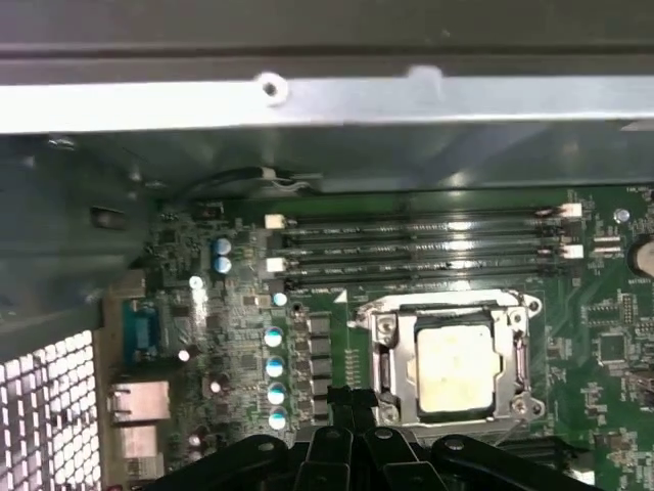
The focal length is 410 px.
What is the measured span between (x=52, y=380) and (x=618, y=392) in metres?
0.276

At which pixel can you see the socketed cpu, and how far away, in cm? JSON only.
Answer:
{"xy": [455, 369], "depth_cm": 20.9}

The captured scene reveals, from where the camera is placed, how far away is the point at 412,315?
0.209m

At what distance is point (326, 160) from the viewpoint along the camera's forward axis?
0.151 metres

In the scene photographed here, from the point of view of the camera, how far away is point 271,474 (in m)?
0.103

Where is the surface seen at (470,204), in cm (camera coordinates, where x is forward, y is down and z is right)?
(21.6, -2.5, 7.7)

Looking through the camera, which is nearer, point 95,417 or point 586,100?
point 586,100

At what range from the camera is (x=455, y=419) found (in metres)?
0.212

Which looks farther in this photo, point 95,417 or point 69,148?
point 95,417

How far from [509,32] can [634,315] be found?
229mm

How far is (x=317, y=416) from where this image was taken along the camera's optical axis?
8.13 inches

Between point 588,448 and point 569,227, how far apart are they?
12.5 cm

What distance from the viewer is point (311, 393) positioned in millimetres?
211

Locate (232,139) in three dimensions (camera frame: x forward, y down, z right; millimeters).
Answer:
(119, -33, -28)

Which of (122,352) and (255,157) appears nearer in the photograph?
(255,157)

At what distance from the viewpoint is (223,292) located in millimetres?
209

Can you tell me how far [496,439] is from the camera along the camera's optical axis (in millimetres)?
218

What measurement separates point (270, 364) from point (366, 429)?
0.295ft
